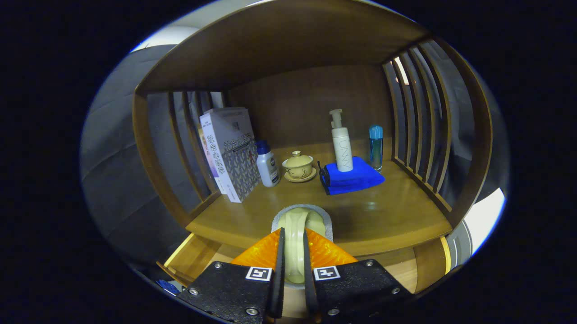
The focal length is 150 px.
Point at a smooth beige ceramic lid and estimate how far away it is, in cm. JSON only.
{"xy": [299, 160], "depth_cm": 36.8}
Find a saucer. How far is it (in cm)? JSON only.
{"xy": [309, 177], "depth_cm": 37.6}
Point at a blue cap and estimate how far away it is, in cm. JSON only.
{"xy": [375, 129], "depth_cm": 29.9}
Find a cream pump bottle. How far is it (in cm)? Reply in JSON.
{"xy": [341, 142], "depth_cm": 34.8}
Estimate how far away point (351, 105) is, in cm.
36.7
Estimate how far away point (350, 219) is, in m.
0.224
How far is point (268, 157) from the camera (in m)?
0.361
